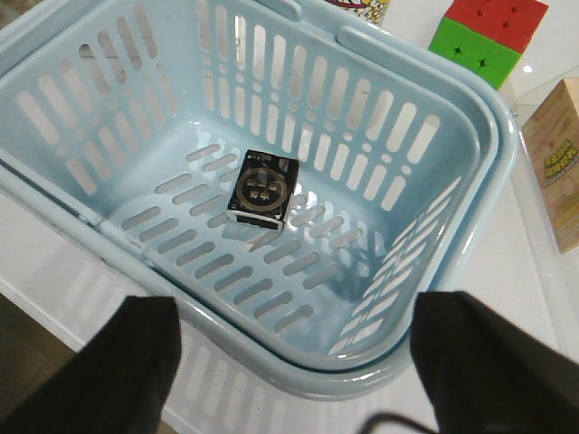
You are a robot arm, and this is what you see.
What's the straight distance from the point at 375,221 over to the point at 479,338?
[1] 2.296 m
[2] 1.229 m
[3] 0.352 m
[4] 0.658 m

[3]

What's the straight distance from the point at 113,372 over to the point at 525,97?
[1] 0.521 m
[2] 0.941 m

[1]

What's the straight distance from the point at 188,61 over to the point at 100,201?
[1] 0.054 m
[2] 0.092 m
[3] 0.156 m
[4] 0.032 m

[3]

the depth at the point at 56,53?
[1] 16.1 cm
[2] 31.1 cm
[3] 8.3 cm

[2]

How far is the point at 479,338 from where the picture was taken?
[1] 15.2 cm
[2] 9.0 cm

[2]

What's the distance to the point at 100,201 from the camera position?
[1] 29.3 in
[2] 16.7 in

[2]

